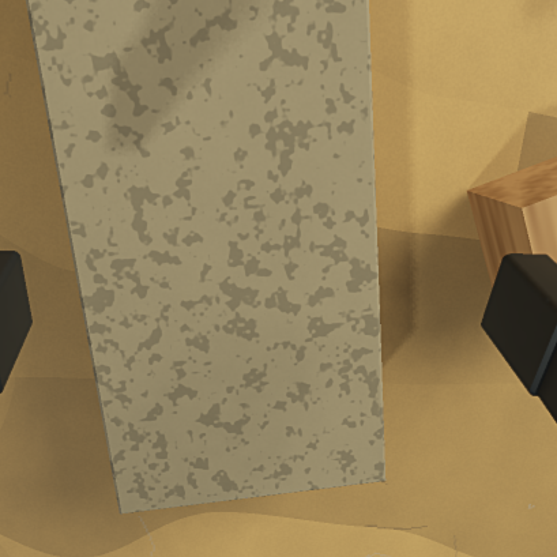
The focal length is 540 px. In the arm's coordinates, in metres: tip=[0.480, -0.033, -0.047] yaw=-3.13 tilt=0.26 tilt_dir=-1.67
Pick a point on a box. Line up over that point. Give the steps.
Box: at (213, 160)
Spot straight below the gripper: (239, 237)
Gap right in the picture: about -0.006 m
Gap up in the picture: about 0.018 m
Picture right, in the arm's axes = (cos(yaw), sin(yaw)) = (cos(-3.13), sin(-3.13)) = (-1.000, -0.012)
Picture up, in the arm's axes = (-sin(yaw), cos(yaw)) = (0.012, -1.000)
Move = gap right * picture right + gap up * picture up = -0.006 * (-1.000, -0.012) + 0.018 * (0.012, -1.000) = (0.006, -0.018) m
Goal = tip + move = (0.480, -0.033) + (0.006, -0.018) = (0.486, -0.051) m
Length of the move = sqrt(0.006^2 + (-0.018)^2) = 0.019 m
Lined up before moving (within 0.02 m)? 0.019 < 0.02, so yes
